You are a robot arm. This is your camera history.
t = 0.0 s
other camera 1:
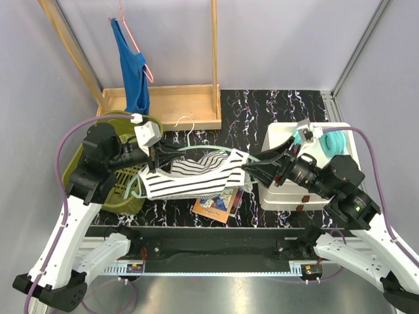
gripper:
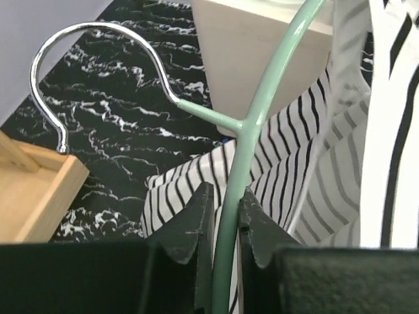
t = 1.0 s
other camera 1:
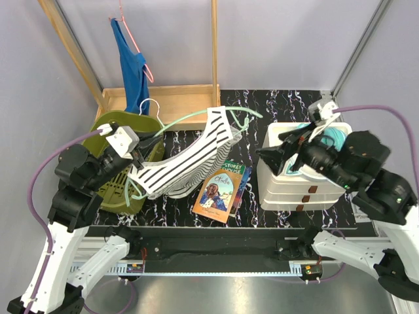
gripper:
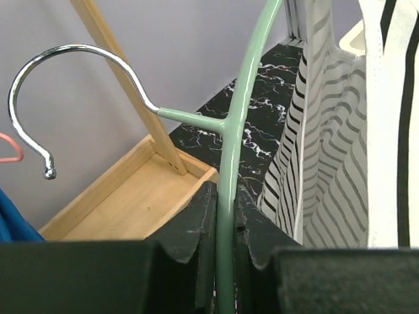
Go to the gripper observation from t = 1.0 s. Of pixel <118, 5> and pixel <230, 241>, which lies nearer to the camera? pixel <230, 241>
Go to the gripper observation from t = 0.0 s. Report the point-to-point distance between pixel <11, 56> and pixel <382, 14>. 73.3 cm
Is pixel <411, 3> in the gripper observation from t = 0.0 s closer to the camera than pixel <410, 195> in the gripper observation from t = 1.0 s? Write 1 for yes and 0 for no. 0
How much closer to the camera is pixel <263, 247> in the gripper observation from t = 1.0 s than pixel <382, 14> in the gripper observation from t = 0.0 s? 9.0 cm
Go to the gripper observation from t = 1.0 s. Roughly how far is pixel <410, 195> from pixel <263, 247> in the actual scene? 11.6 cm
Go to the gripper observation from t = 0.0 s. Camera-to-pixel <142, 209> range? 55.2 cm
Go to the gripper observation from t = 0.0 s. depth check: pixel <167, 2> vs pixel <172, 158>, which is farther pixel <167, 2>
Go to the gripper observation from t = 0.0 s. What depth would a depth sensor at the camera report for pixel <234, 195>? 12.5 cm
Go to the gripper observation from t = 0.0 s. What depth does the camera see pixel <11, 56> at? 69.0 cm
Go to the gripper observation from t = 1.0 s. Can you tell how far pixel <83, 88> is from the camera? 68.2 cm
